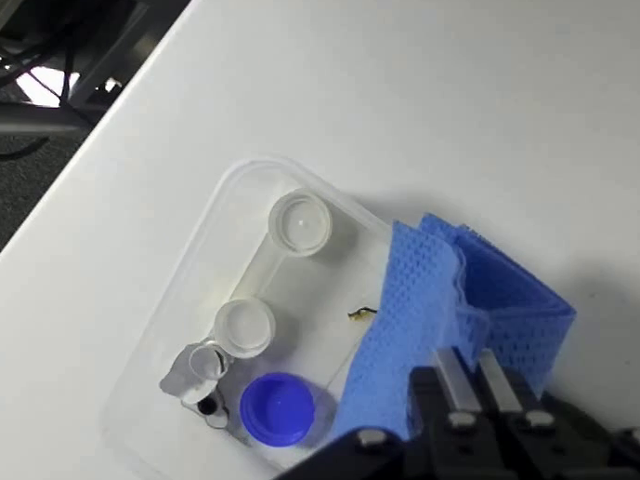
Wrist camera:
The blue cap at (278, 410) less wide than 80 mm? Write 1 for yes and 0 for no. -> 1
How much distance separates the camera from the lunch tub at (324, 300) in mm? No need to be exact. -> 342 mm.
How far does the camera sit from the blue cap at (278, 410) in mm? No need to be exact. -> 358 mm.
Not the pixel distance, the real one: how far is the lunch tub at (324, 300) from the blue cap at (278, 410) in mm? No need to be exact. -> 65 mm.
